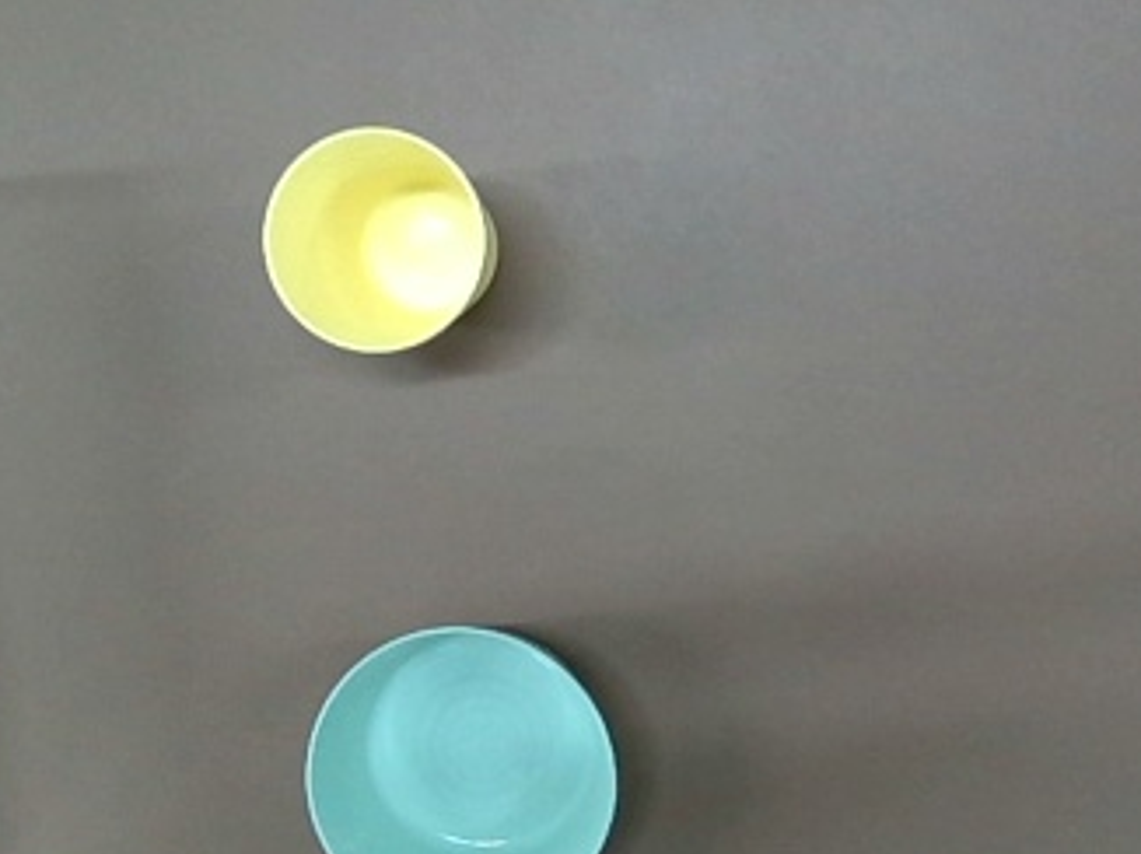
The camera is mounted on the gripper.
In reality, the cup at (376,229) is 8.5 centimeters wide.
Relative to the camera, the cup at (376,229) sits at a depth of 52.1 centimeters.
